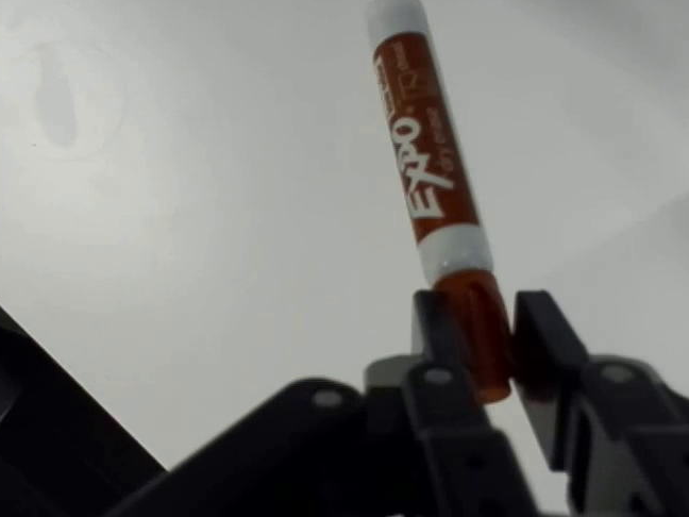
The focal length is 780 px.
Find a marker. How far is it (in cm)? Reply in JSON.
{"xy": [449, 232], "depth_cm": 17.4}
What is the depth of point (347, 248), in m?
0.345
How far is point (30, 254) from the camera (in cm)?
34.7
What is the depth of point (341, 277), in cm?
35.1
